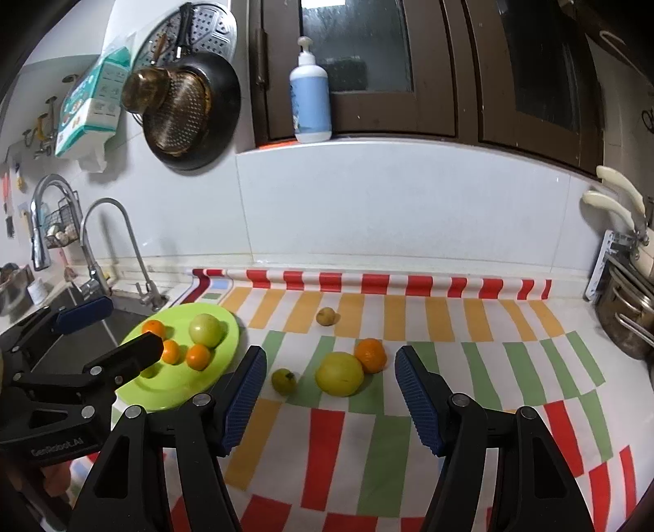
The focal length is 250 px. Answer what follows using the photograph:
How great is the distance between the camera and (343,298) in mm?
417

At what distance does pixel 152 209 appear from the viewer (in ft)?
1.452

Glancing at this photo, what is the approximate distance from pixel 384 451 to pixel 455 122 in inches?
19.09

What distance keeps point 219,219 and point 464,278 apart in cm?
44.9

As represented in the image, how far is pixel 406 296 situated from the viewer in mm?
410

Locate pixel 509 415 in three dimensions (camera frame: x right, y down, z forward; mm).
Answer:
(64, 48, 64)

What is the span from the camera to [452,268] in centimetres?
39.1

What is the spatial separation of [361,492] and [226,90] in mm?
523

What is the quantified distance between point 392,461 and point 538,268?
424mm

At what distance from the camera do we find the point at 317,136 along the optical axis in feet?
1.121

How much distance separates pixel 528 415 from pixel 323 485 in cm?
18.8

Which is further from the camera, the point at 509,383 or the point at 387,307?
the point at 387,307

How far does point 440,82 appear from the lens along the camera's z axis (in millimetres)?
296

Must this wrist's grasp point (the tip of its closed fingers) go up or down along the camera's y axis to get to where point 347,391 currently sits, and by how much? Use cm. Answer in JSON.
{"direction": "down", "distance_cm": 7.6}

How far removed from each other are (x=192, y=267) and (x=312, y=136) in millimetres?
354

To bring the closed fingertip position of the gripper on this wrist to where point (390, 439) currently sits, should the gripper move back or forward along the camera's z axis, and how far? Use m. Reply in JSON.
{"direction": "forward", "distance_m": 0.076}

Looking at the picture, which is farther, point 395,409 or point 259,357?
point 395,409

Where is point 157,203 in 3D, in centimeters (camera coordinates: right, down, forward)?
(-37.2, -16.9, 43.2)

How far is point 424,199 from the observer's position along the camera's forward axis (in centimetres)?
35.2

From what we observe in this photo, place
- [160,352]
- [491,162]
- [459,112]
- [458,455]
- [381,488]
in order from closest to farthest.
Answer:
[458,455] < [160,352] < [381,488] < [491,162] < [459,112]

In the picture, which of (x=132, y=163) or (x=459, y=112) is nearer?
(x=459, y=112)

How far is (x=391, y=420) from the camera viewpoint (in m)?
0.224

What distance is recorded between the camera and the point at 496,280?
36.6 centimetres

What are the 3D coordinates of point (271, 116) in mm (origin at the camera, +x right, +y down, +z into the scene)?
(-108, -301, 379)

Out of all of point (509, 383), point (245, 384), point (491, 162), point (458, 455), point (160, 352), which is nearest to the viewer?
point (458, 455)

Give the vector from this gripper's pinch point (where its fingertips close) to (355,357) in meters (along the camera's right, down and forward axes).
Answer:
(0.026, 0.045, 0.130)

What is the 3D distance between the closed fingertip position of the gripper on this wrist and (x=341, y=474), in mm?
144
